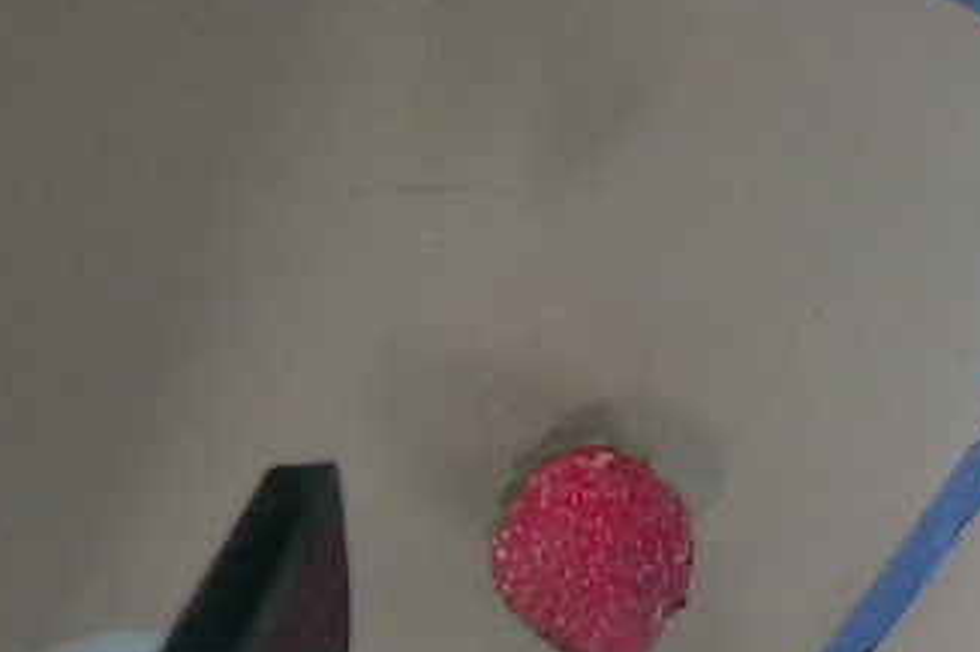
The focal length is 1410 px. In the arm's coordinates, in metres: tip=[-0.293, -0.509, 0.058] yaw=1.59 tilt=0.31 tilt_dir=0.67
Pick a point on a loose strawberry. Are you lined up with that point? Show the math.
Loose strawberry: at (596, 554)
Where the gripper would land: (668, 238)
Offset right in the picture ≈ -0.016 m
Offset up in the picture ≈ -0.041 m
Picture right, in the arm's axes = (cos(yaw), sin(yaw)) = (cos(1.59), sin(1.59)) = (-0.019, 1.000)
Picture up, in the arm's axes = (-sin(yaw), cos(yaw)) = (-1.000, -0.019)
Move = offset right × picture right + offset up × picture up = -0.016 × (-0.019, 1.000) + (-0.041) × (-1.000, -0.019) = (0.041, -0.015) m
New position = tip + move = (-0.293, -0.509) + (0.041, -0.015) = (-0.252, -0.524) m
Distance to move = √(0.041² + (-0.015)²) = 0.044 m
Lined up (within 0.02 m)? 0.044 ≥ 0.02, so no
